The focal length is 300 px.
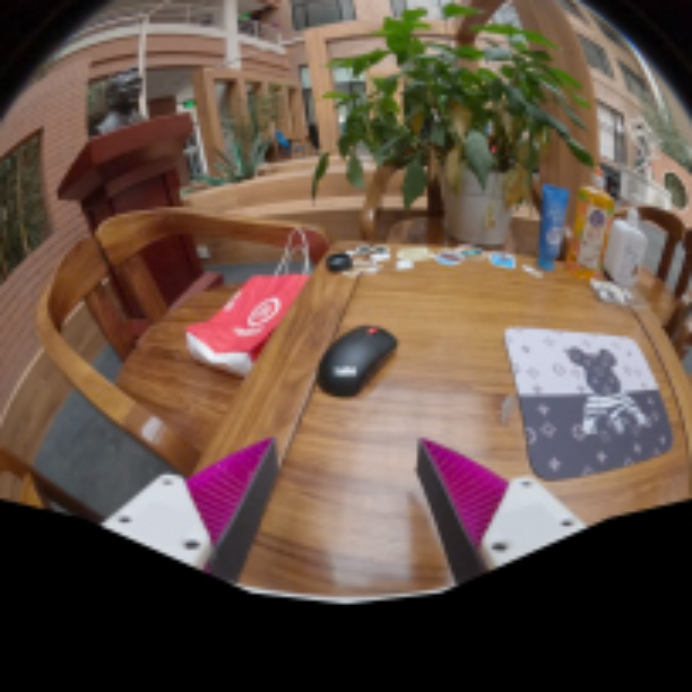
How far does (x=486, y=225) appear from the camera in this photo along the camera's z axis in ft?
2.643

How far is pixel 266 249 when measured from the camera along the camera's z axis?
1.858 metres

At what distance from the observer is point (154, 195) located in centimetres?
108.6

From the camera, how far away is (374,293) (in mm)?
432

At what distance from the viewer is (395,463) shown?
0.235 meters

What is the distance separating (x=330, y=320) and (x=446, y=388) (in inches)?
6.94

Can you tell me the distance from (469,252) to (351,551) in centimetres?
51.6

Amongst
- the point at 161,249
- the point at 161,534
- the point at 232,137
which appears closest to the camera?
the point at 161,534

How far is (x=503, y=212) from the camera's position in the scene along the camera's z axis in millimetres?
774

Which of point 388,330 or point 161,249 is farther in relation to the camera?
point 161,249

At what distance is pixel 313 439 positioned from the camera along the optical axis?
0.262 metres

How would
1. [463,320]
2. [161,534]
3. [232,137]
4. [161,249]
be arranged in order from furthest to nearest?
[232,137]
[161,249]
[463,320]
[161,534]

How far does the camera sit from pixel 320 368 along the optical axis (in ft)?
1.007

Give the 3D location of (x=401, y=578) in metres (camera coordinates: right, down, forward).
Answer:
(0.040, 0.167, 0.159)

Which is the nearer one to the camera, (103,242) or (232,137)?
(103,242)

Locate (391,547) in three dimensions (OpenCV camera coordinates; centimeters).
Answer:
(3.3, 15.0, 18.0)

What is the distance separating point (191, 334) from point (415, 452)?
0.513 meters

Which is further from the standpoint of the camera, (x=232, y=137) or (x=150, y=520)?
(x=232, y=137)

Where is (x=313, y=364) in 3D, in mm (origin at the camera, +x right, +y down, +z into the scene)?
(-36, 21, 332)

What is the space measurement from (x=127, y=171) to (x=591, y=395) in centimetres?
167.3

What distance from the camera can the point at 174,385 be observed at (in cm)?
56.7

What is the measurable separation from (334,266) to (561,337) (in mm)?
368

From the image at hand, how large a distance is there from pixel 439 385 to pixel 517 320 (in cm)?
16.4
